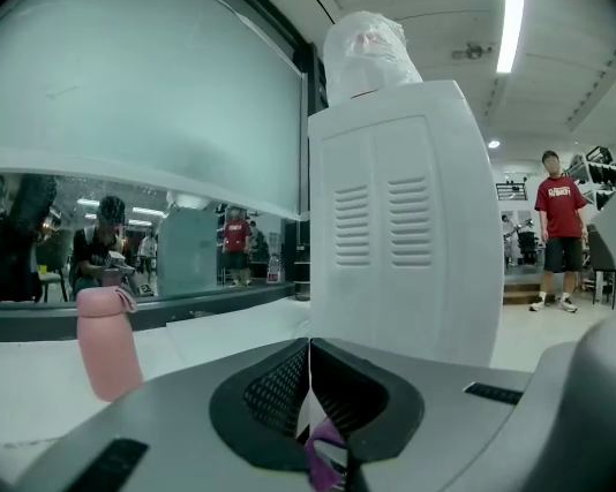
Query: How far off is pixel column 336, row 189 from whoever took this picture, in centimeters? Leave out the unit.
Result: 26.4
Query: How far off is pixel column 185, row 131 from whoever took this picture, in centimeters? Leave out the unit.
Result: 45.4
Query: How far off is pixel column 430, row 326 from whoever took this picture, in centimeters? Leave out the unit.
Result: 18.0
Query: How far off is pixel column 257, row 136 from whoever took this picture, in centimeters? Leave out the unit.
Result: 73.1
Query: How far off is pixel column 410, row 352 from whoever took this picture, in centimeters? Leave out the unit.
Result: 18.8
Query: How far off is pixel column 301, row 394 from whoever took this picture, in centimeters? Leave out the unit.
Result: 8.6
